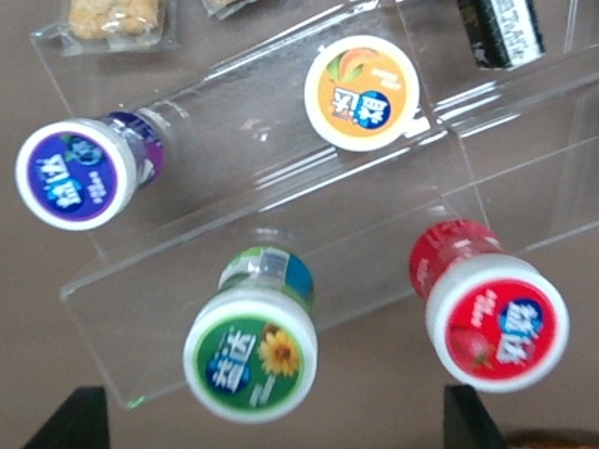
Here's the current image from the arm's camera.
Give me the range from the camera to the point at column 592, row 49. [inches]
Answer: 16.3 inches.
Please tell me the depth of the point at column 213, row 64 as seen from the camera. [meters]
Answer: 0.431 meters.
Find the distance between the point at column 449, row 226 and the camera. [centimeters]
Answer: 29.3 centimeters.
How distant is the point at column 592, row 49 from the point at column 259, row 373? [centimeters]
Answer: 35.1 centimeters.
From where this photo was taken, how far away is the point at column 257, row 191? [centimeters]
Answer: 45.4 centimeters.
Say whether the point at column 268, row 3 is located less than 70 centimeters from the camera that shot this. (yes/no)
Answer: Yes.
